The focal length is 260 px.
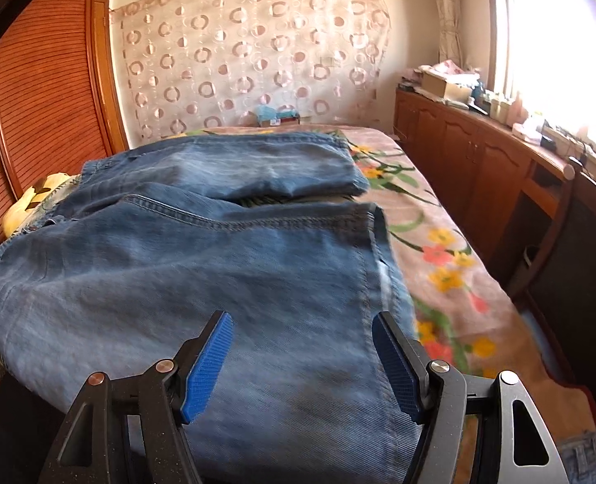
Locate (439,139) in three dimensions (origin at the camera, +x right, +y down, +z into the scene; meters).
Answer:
(0.824, -0.606, 1.273)

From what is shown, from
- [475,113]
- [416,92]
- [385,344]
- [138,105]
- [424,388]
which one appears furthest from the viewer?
[138,105]

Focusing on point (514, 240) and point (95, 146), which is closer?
point (514, 240)

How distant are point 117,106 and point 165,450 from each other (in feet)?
8.51

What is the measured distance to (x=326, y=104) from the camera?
5.935 feet

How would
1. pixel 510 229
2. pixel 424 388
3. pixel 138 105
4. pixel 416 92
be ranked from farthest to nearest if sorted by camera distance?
pixel 138 105, pixel 416 92, pixel 510 229, pixel 424 388

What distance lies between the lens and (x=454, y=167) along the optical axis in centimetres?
117.1

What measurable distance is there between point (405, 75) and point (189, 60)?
1698 mm

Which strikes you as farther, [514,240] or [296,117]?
[296,117]

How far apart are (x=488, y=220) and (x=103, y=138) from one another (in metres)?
2.01

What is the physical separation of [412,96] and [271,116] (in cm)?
104.9

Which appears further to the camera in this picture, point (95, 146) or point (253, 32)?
point (253, 32)

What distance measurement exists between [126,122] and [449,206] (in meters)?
2.62

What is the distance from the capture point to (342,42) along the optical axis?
1.50 metres

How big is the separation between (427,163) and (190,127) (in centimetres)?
184.6

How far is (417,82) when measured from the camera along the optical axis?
57.89 inches

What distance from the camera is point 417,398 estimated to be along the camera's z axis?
0.06m

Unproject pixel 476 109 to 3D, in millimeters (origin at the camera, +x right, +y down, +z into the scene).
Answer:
(1041, -794, 1112)

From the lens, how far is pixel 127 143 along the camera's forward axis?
1.92m

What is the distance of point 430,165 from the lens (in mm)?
1415

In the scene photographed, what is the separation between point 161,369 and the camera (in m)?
0.07

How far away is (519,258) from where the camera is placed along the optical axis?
2.717 feet

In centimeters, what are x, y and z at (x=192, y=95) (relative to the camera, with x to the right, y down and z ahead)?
(-86.2, -120.1, 174.5)
